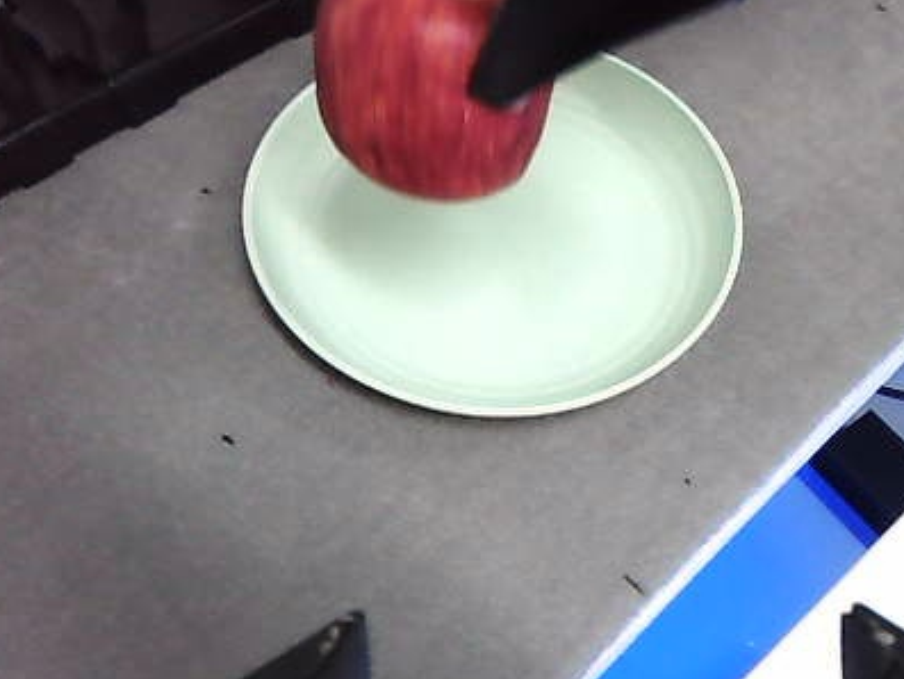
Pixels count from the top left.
> Lateral offset direction of the apple relative to the TCP: left or right?
left
> Along the approach axis only, how far from the fingertips to the green plate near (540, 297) in cm?
29.9
> how far ahead along the gripper direction is the apple
I need it in cm.
22.9
> The green plate — left of the gripper or not? (Y/N)
Y
